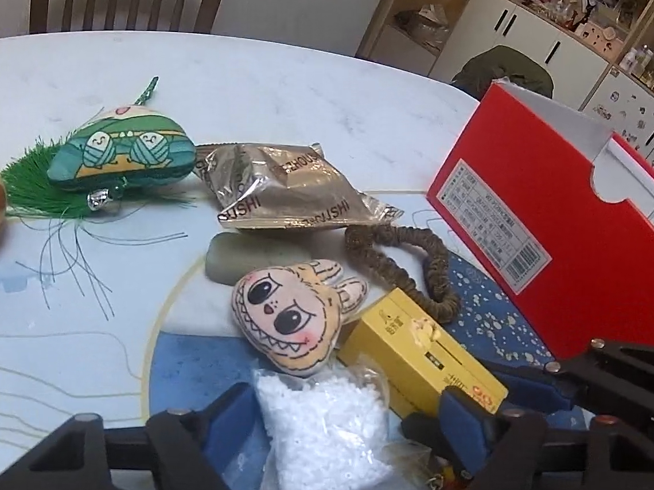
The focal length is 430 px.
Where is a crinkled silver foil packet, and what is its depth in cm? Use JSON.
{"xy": [266, 186], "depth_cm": 19.6}
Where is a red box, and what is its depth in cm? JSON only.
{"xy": [572, 222], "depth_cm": 24.0}
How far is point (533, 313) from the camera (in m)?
0.277
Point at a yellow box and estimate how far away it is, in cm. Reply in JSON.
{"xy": [419, 357], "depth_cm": 17.8}
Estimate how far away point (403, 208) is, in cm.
30.8
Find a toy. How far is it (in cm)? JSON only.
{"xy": [291, 310], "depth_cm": 17.6}
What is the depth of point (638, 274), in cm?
21.0
